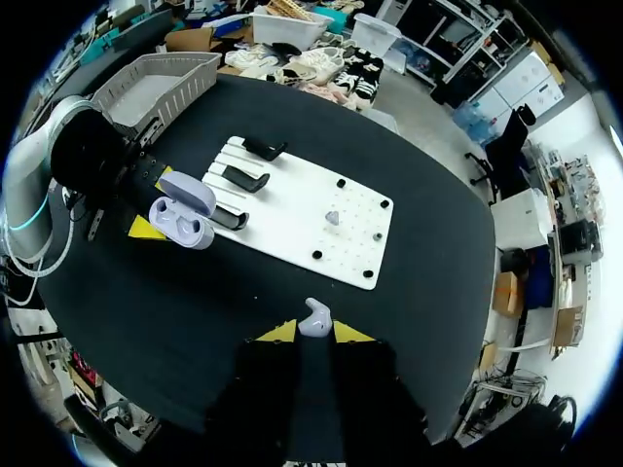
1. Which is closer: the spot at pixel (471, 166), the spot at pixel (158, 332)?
the spot at pixel (158, 332)
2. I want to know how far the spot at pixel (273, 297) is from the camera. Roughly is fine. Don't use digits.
ten inches
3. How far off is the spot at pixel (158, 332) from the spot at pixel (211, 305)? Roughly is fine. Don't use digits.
four inches
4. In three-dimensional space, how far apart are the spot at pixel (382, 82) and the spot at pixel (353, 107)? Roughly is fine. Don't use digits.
seventy-one inches
